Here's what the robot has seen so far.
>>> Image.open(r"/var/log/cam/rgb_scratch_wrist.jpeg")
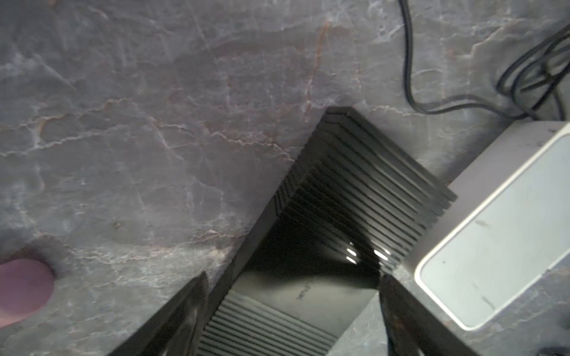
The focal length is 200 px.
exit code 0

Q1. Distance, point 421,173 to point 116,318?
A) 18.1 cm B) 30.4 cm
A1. A)

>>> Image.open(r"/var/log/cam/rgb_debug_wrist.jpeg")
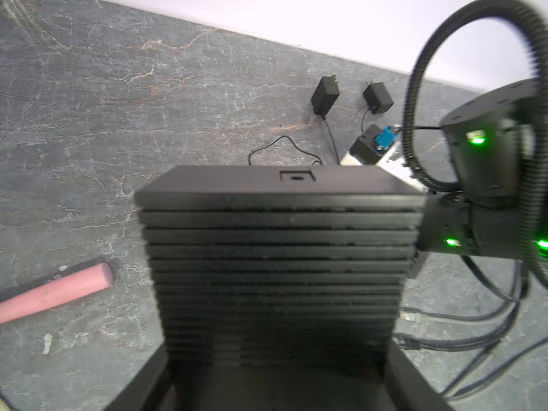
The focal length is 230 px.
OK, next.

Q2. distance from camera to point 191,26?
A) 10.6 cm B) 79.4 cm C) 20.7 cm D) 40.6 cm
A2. D)

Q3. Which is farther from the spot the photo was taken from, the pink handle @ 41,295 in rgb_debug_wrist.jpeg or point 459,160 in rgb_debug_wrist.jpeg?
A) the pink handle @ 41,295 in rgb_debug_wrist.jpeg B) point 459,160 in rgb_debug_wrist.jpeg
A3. A)

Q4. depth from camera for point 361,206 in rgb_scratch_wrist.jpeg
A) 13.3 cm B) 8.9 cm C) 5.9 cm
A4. B)

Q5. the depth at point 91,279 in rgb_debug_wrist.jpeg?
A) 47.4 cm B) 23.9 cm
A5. B)

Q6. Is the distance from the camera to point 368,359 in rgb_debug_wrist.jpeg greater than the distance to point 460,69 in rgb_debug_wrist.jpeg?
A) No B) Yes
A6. A)

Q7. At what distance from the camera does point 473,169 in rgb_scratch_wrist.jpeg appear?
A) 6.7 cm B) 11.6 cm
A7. B)

